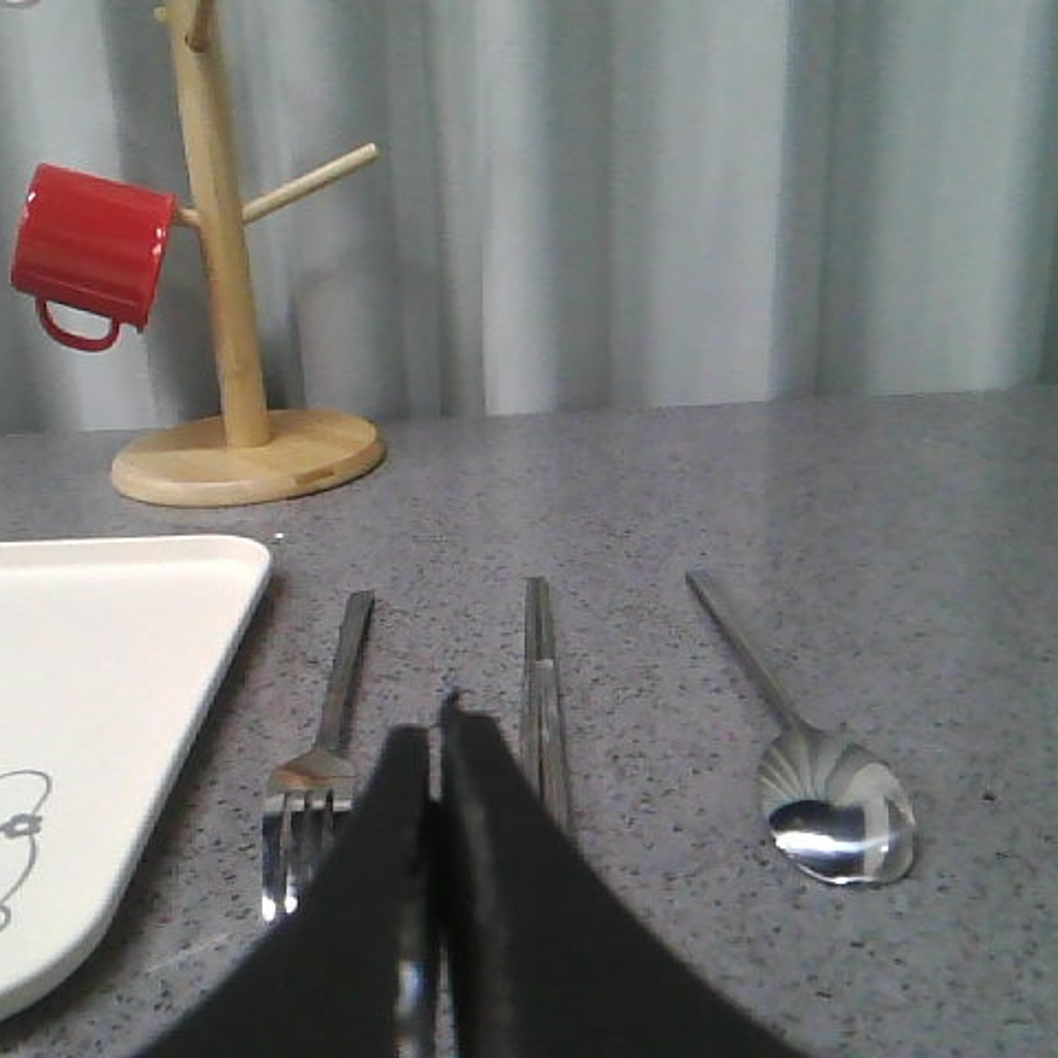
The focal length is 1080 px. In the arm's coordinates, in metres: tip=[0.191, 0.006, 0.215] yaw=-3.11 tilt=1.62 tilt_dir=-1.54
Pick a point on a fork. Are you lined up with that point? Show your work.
Fork: pixel (325, 739)
Where the gripper would land, going straight down: below the picture
Error right in the picture ≈ -0.045 m
Error up in the picture ≈ 0.191 m
Picture right, in the arm's axes = (cos(yaw), sin(yaw)) = (cos(-3.11), sin(-3.11)) = (-1.000, -0.032)
Picture up, in the arm's axes = (-sin(yaw), cos(yaw)) = (0.032, -1.000)
Move = error right × picture right + error up × picture up = -0.045 × (-1.000, -0.032) + 0.191 × (0.032, -1.000) = (0.051, -0.190) m
Target = tip + move = (0.191, 0.006) + (0.051, -0.190) = (0.242, -0.184) m
Distance to move = √(0.051² + (-0.190)²) = 0.197 m
Lined up (within 0.02 m)? 0.197 ≥ 0.02, so no
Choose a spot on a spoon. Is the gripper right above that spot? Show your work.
Spoon: pixel (805, 752)
Where the gripper would land, going straight down: below the picture
Error right in the picture ≈ 0.092 m
Error up in the picture ≈ 0.169 m
Picture right, in the arm's axes = (cos(yaw), sin(yaw)) = (cos(-3.11), sin(-3.11)) = (-1.000, -0.032)
Picture up, in the arm's axes = (-sin(yaw), cos(yaw)) = (0.032, -1.000)
Move = error right × picture right + error up × picture up = 0.092 × (-1.000, -0.032) + 0.169 × (0.032, -1.000) = (-0.087, -0.172) m
Target = tip + move = (0.191, 0.006) + (-0.087, -0.172) = (0.104, -0.166) m
Distance to move = √((-0.087)² + (-0.172)²) = 0.193 m
Lined up (within 0.02 m)? 0.193 ≥ 0.02, so no
